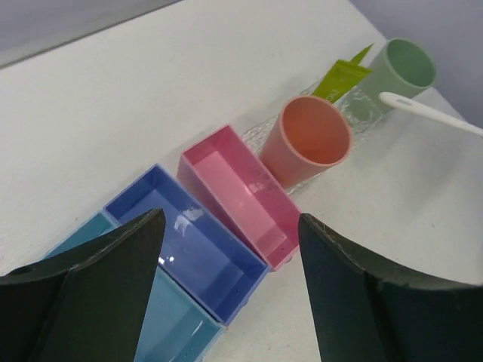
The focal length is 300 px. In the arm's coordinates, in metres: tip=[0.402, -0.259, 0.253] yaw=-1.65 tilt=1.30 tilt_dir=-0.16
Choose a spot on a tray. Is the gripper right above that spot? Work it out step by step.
Tray: pixel (219, 169)
Where the gripper would land: (182, 270)
Error right in the picture ≈ 0.037 m
Error up in the picture ≈ 0.137 m
Picture right, in the arm's axes = (cos(yaw), sin(yaw)) = (cos(-1.65), sin(-1.65)) = (-0.079, -0.997)
Picture up, in the arm's axes = (-sin(yaw), cos(yaw)) = (0.997, -0.079)
Move = error right * picture right + error up * picture up = 0.037 * (-0.079, -0.997) + 0.137 * (0.997, -0.079) = (0.134, -0.048) m
Goal = tip + move = (0.402, -0.259) + (0.134, -0.048) = (0.536, -0.307) m
Distance to move = sqrt(0.134^2 + (-0.048)^2) = 0.142 m
Lined up (within 0.02 m)? 0.142 >= 0.02, so no
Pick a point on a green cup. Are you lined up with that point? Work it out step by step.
Green cup: pixel (403, 68)
Where the gripper would land: (182, 270)
Error right in the picture ≈ 0.298 m
Error up in the picture ≈ 0.305 m
Picture right, in the arm's axes = (cos(yaw), sin(yaw)) = (cos(-1.65), sin(-1.65)) = (-0.079, -0.997)
Picture up, in the arm's axes = (-sin(yaw), cos(yaw)) = (0.997, -0.079)
Move = error right * picture right + error up * picture up = 0.298 * (-0.079, -0.997) + 0.305 * (0.997, -0.079) = (0.281, -0.321) m
Goal = tip + move = (0.402, -0.259) + (0.281, -0.321) = (0.683, -0.580) m
Distance to move = sqrt(0.281^2 + (-0.321)^2) = 0.427 m
Lined up (within 0.02 m)? 0.427 >= 0.02, so no
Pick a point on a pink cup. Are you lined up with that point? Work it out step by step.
Pink cup: pixel (309, 141)
Where the gripper would land: (182, 270)
Error right in the picture ≈ 0.141 m
Error up in the picture ≈ 0.161 m
Picture right, in the arm's axes = (cos(yaw), sin(yaw)) = (cos(-1.65), sin(-1.65)) = (-0.079, -0.997)
Picture up, in the arm's axes = (-sin(yaw), cos(yaw)) = (0.997, -0.079)
Move = error right * picture right + error up * picture up = 0.141 * (-0.079, -0.997) + 0.161 * (0.997, -0.079) = (0.149, -0.153) m
Goal = tip + move = (0.402, -0.259) + (0.149, -0.153) = (0.551, -0.412) m
Distance to move = sqrt(0.149^2 + (-0.153)^2) = 0.214 m
Lined up (within 0.02 m)? 0.214 >= 0.02, so no
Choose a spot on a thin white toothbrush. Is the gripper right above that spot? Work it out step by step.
Thin white toothbrush: pixel (396, 101)
Where the gripper would land: (182, 270)
Error right in the picture ≈ 0.222 m
Error up in the picture ≈ 0.190 m
Picture right, in the arm's axes = (cos(yaw), sin(yaw)) = (cos(-1.65), sin(-1.65)) = (-0.079, -0.997)
Picture up, in the arm's axes = (-sin(yaw), cos(yaw)) = (0.997, -0.079)
Move = error right * picture right + error up * picture up = 0.222 * (-0.079, -0.997) + 0.190 * (0.997, -0.079) = (0.172, -0.236) m
Goal = tip + move = (0.402, -0.259) + (0.172, -0.236) = (0.574, -0.495) m
Distance to move = sqrt(0.172^2 + (-0.236)^2) = 0.292 m
Lined up (within 0.02 m)? 0.292 >= 0.02, so no
